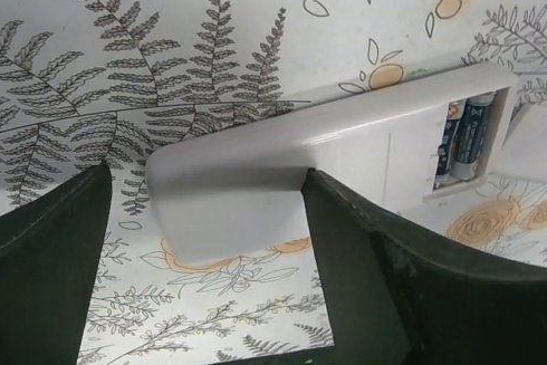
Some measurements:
**Which way is the remote from the gripper, left or right?**
right

**Distance of the remote from the lens, in cm?**
14.3

